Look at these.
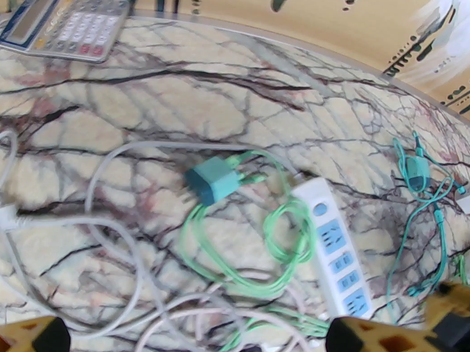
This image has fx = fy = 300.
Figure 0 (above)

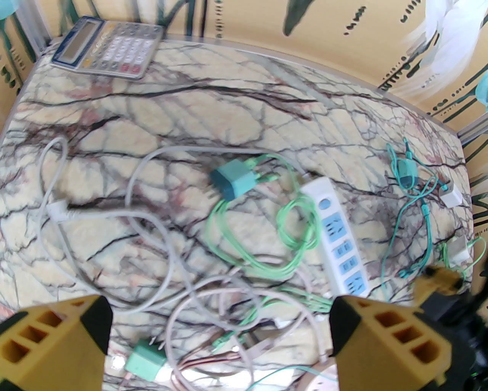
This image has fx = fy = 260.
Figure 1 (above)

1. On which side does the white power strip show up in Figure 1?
right
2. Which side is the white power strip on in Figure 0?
right
